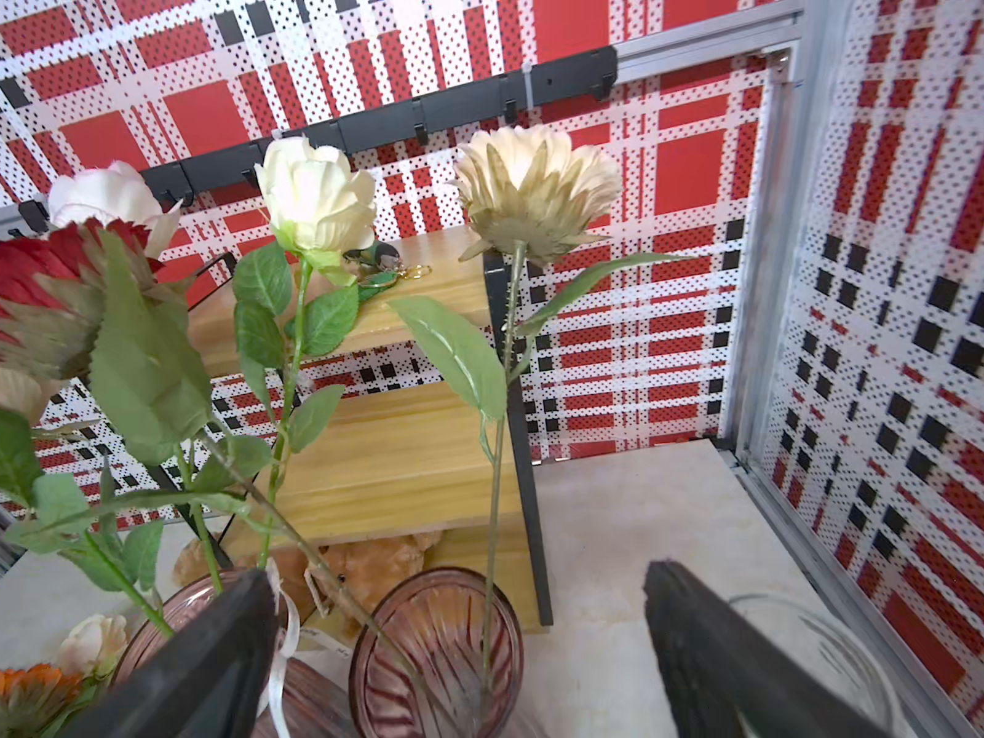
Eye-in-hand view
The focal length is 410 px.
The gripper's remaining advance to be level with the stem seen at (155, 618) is 4 in.
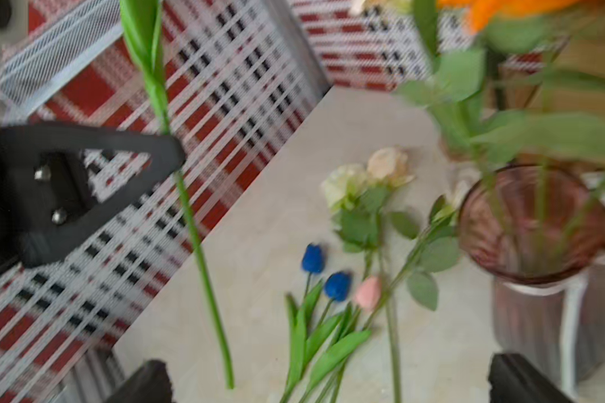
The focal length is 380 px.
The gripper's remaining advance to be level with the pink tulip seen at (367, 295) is 13 in.
